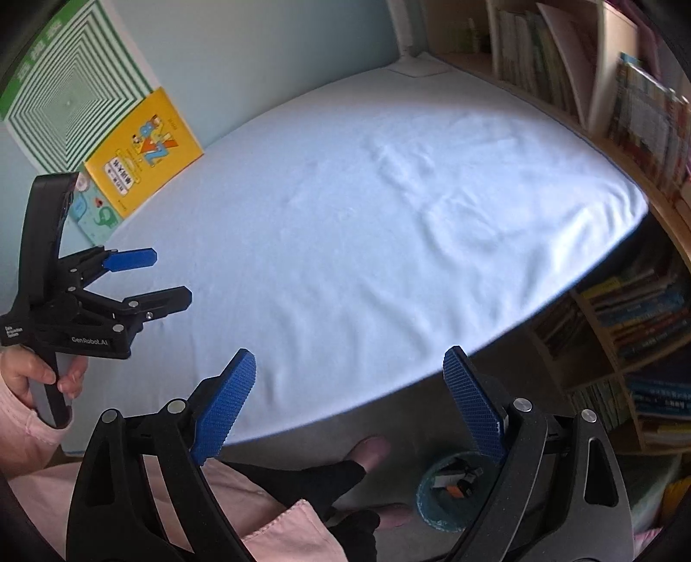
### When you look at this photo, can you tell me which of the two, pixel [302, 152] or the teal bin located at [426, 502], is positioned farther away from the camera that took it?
The teal bin located at [426, 502].

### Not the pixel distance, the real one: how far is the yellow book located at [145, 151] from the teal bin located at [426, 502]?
46.9 in.

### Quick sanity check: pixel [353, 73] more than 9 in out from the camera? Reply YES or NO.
YES.

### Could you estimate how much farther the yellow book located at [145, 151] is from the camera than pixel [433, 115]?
4.7 in.

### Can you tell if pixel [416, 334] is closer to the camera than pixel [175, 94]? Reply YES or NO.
YES.

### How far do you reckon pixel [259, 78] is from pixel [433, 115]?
17.7 in.

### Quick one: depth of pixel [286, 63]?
18.8 in.

